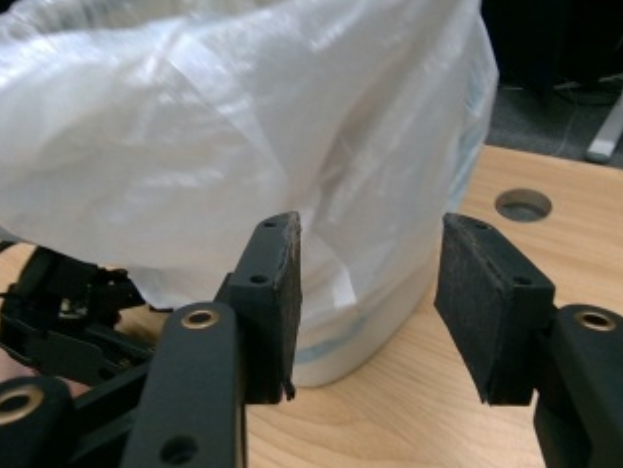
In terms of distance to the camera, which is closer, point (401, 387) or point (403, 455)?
point (403, 455)

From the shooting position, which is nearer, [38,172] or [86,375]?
[38,172]

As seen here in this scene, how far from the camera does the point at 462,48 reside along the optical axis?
197 mm

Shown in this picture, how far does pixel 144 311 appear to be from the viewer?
38.8 cm

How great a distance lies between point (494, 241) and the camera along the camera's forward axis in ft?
0.287

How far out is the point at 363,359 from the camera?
0.996 ft

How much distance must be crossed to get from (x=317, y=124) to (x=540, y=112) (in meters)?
1.732

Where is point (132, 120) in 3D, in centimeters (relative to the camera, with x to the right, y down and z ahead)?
(-5.6, -3.5, 13.8)

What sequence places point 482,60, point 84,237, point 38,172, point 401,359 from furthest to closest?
point 401,359 → point 482,60 → point 84,237 → point 38,172

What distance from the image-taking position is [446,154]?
220 millimetres

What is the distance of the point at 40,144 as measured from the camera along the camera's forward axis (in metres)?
0.140

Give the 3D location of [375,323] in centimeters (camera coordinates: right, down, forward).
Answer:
(4.3, 6.0, 28.8)

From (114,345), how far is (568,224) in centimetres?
36.2

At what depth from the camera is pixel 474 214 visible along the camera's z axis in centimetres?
39.5

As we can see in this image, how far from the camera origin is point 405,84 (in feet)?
0.616

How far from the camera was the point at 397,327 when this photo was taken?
317 millimetres

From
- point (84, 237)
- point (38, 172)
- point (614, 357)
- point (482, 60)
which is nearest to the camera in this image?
point (614, 357)

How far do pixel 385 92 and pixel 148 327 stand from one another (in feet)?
0.952

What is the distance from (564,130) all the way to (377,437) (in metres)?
1.571

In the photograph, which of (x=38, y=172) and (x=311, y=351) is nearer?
(x=38, y=172)

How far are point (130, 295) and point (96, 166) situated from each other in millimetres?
204

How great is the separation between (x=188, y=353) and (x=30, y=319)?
0.251 m

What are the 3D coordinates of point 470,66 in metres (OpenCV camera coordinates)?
(0.079, -0.083, 0.210)
